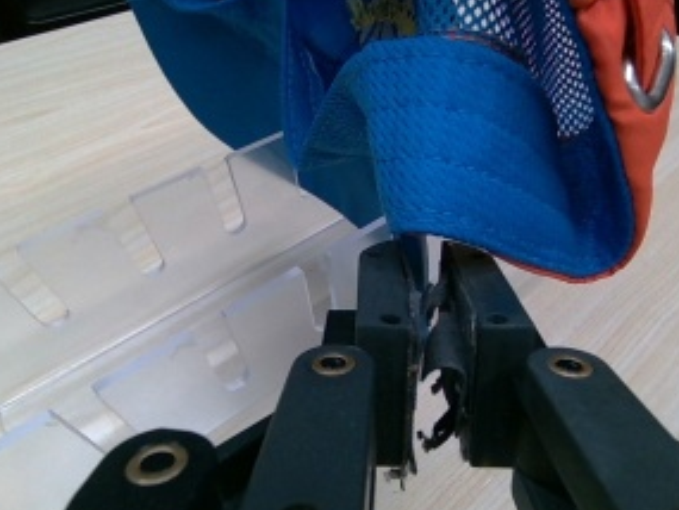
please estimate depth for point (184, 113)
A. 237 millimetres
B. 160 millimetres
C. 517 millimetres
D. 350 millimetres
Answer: D. 350 millimetres
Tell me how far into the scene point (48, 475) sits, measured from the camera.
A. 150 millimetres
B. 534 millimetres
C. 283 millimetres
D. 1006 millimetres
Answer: A. 150 millimetres
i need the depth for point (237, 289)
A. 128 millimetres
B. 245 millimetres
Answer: B. 245 millimetres
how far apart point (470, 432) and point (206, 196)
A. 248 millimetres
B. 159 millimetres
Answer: B. 159 millimetres
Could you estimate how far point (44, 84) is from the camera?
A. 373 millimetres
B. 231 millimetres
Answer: A. 373 millimetres
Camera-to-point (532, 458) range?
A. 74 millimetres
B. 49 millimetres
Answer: A. 74 millimetres
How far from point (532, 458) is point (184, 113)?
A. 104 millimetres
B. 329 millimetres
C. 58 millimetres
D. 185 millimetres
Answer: B. 329 millimetres
